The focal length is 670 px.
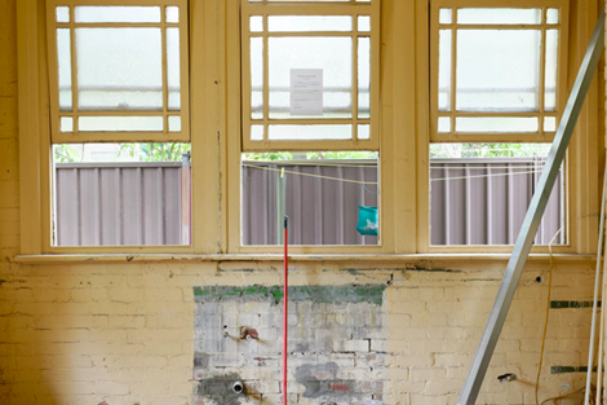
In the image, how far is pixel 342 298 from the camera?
4.06 metres

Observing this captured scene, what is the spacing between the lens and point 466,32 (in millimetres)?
4154

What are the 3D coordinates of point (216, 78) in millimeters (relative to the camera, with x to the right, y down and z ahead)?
(-529, -751, 4076)

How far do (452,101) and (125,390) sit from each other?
2649 millimetres

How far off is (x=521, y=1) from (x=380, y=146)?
1223mm

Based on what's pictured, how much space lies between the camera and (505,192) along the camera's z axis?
15.6 ft

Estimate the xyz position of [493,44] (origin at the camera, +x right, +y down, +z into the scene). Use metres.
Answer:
(1.17, -0.97, 4.15)

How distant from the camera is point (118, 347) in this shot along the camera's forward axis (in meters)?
4.00

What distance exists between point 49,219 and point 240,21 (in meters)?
1.68

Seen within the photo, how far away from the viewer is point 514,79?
164 inches

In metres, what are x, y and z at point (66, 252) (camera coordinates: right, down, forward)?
(-1.45, 0.31, 4.08)

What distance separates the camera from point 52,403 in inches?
157

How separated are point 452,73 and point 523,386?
1.96m

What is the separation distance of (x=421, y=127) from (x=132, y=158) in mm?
1920

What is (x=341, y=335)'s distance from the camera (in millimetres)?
4044

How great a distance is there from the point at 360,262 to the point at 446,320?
628 mm

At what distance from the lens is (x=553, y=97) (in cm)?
417

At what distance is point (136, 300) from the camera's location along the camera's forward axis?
4.03m
